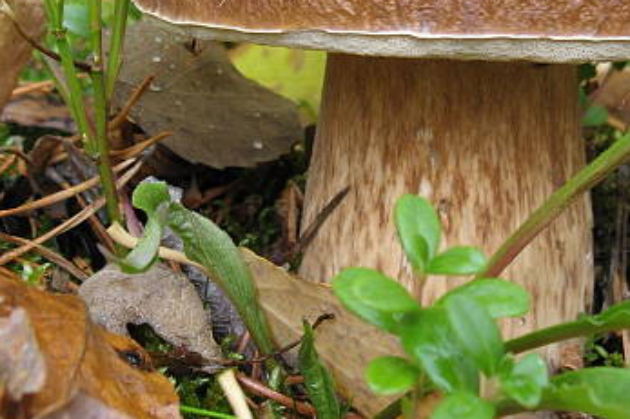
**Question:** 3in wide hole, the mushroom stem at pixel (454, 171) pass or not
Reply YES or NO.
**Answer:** YES

